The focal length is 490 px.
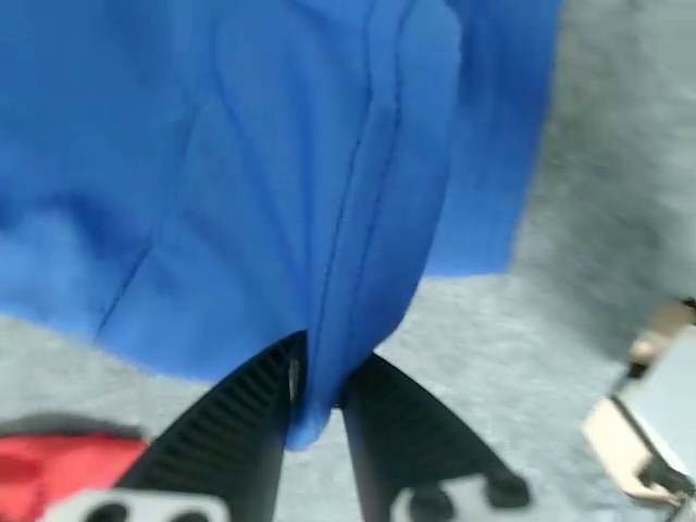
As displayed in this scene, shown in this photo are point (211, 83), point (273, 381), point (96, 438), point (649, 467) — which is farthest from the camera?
point (649, 467)

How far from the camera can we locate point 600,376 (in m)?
0.22

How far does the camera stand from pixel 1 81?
15.6 centimetres

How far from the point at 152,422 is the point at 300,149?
0.485 feet

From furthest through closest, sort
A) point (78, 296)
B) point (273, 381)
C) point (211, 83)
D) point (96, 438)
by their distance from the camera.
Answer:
point (96, 438), point (78, 296), point (211, 83), point (273, 381)

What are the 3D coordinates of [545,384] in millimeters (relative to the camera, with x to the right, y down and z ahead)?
(90, 55, 222)

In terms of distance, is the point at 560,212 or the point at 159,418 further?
the point at 159,418

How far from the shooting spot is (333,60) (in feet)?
0.50

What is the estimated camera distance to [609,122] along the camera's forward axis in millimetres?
179

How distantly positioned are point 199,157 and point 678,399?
0.663 feet

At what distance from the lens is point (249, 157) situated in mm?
168

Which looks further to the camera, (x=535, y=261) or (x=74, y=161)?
(x=535, y=261)

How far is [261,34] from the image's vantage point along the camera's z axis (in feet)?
0.50

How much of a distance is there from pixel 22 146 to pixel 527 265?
191mm

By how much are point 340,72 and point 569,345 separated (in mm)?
150

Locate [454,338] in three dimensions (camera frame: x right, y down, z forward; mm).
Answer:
(47, 33, 214)

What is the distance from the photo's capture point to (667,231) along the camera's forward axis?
19.6 cm

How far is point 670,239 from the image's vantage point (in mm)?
197

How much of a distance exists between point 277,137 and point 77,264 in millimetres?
89

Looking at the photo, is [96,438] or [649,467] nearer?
[96,438]

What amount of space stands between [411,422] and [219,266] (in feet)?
0.36

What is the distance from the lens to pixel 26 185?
0.17m

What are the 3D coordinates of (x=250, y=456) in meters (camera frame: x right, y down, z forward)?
(-0.017, 0.035, 0.089)
